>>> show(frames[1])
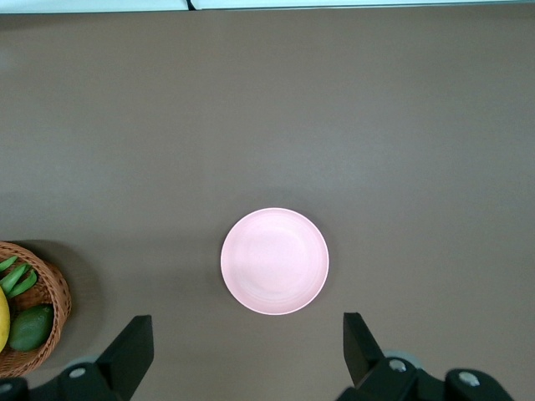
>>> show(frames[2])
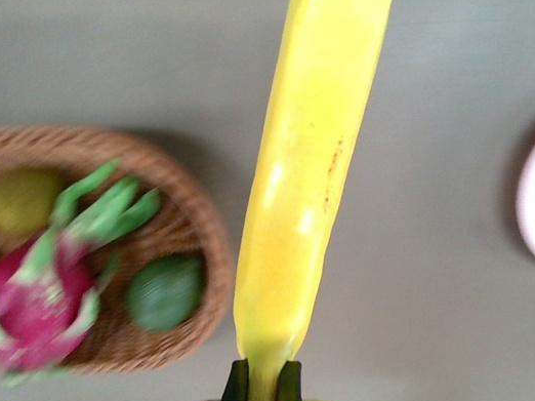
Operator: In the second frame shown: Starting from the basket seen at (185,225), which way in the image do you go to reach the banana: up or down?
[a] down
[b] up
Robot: b
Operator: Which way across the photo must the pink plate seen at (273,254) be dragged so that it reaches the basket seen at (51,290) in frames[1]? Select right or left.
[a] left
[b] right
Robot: a
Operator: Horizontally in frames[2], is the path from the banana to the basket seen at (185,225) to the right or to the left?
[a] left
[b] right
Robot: a
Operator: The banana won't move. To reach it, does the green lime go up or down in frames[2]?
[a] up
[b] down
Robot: a
